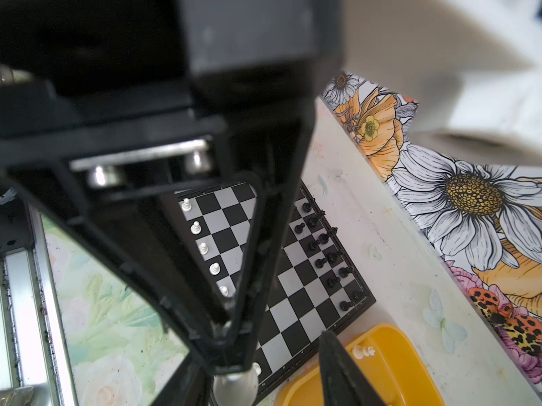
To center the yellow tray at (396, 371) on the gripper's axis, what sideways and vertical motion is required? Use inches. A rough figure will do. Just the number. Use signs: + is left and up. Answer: -9, -12
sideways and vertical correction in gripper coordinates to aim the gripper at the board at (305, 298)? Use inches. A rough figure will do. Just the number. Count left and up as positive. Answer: -3, -8
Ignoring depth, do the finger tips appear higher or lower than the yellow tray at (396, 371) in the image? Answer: Higher.
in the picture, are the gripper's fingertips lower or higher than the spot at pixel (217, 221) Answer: Lower.
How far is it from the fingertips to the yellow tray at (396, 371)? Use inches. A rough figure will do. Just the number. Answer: 16
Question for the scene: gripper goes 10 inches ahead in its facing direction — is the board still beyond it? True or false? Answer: False.
